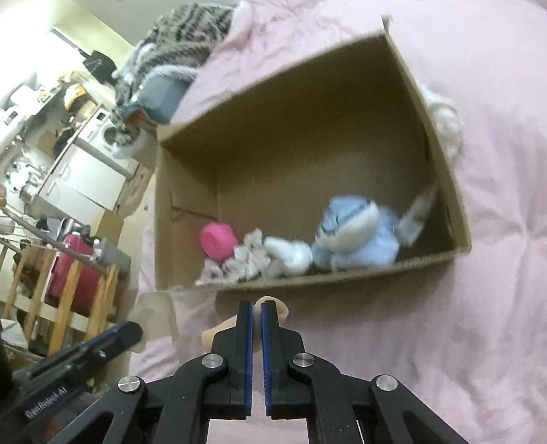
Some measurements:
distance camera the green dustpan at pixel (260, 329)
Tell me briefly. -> No green dustpan in view, so I can't say.
